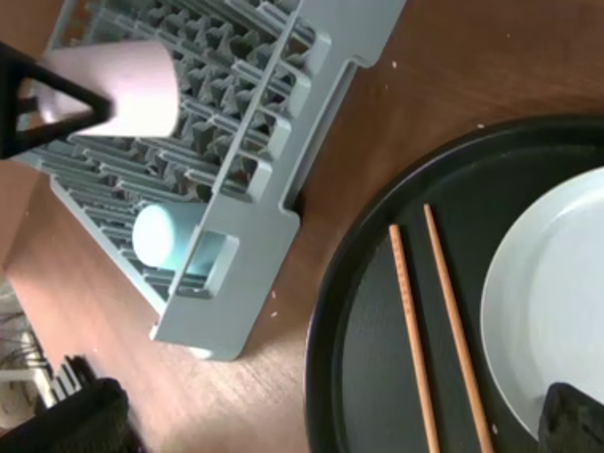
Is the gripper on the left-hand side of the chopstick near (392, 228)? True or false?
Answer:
true
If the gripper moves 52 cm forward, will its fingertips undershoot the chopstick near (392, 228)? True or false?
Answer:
false
